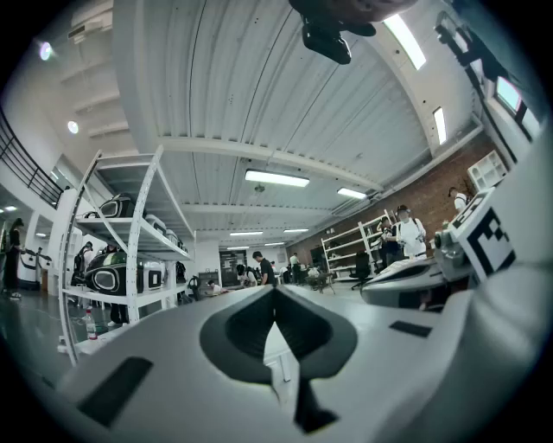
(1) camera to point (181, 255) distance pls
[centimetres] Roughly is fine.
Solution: 141
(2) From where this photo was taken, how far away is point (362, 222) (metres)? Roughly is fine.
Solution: 4.11
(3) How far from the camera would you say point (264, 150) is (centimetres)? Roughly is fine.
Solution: 178
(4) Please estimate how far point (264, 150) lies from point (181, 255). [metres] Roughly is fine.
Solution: 1.84
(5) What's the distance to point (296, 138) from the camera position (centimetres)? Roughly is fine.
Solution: 177
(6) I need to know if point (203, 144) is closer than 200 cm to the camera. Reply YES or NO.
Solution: YES.
